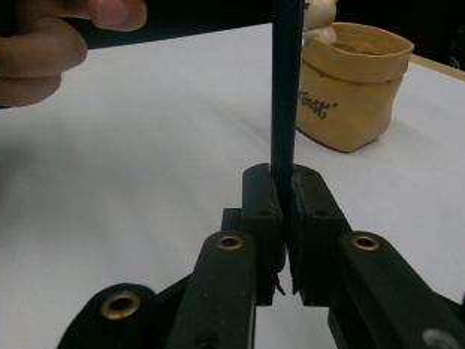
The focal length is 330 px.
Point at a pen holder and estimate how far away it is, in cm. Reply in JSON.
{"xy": [355, 68], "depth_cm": 21.5}
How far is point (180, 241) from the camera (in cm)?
18.4
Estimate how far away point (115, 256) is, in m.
0.175
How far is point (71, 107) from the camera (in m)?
0.295
